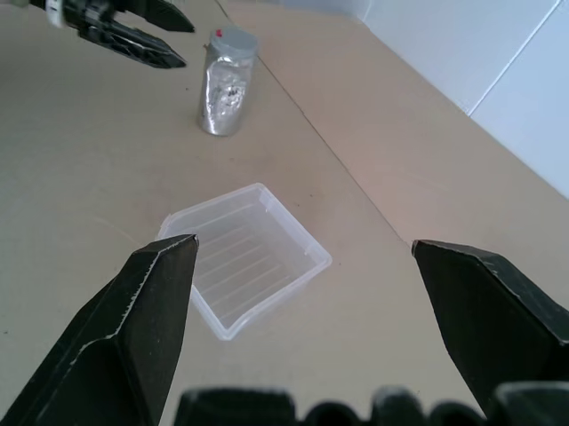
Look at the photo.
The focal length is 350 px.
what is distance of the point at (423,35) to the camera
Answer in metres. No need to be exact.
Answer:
The camera is 0.79 metres from the point at (423,35).
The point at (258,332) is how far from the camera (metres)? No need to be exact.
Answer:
Estimated at 0.28 metres.
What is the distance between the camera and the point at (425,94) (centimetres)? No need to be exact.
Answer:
Its depth is about 73 centimetres.
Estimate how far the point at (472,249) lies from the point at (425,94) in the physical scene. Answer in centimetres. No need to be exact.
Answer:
About 75 centimetres, straight-line.
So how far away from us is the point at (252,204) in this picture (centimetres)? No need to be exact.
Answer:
Around 38 centimetres.
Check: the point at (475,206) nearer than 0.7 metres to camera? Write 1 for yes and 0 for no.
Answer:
1
